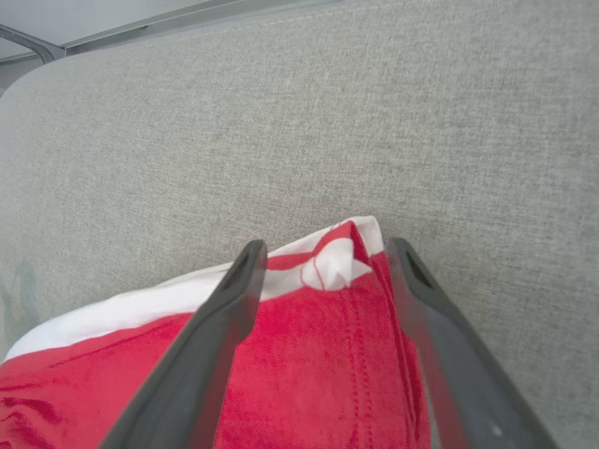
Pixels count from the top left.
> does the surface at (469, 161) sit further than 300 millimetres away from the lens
No.
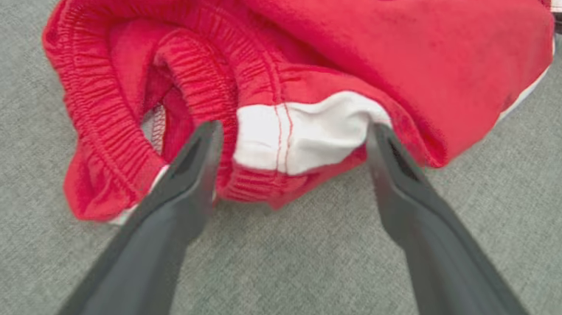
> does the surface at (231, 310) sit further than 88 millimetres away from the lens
Yes.
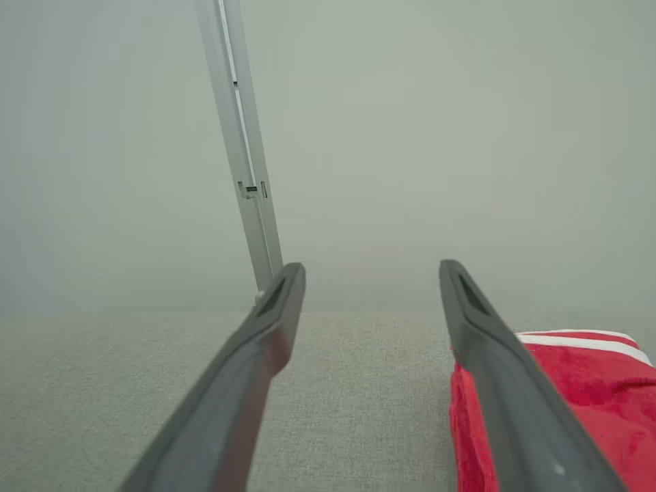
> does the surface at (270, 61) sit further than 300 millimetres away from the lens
Yes.
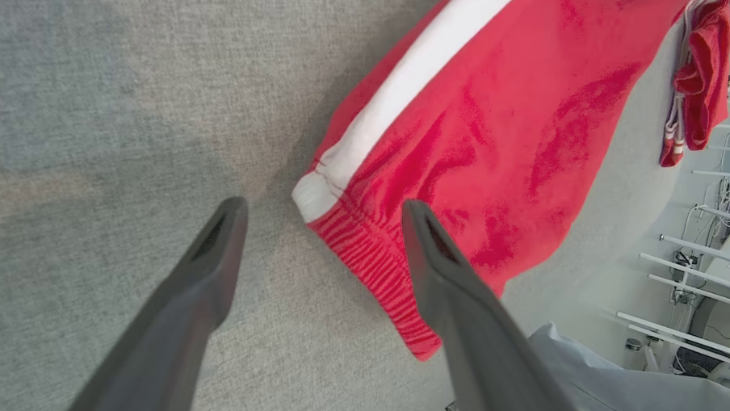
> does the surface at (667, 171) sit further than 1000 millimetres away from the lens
No.
